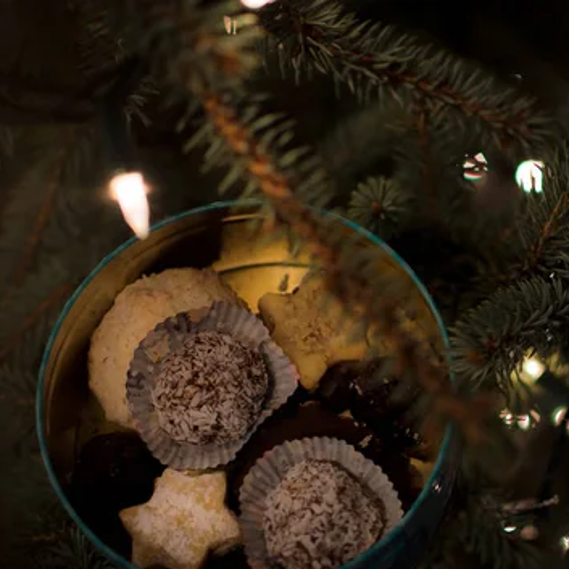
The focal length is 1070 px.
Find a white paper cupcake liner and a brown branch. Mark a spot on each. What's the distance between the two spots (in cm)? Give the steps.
White paper cupcake liner: at (173, 342), depth ≈ 37.1 cm
Brown branch: at (344, 273), depth ≈ 29.6 cm
Gap in the image plane ≈ 6.4 cm
Depth gap = 37.1 - 29.6 = 7.5 cm
Distance = sqrt(gap in the image plane^2 + depth gap^2) = sqrt(6.4^2 + 7.5^2) = 9.9 cm
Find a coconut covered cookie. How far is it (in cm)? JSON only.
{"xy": [139, 324], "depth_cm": 37.4}
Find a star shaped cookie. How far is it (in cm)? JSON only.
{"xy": [181, 523], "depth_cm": 34.5}
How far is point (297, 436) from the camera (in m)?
0.364
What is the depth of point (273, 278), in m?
0.406
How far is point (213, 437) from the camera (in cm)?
35.3
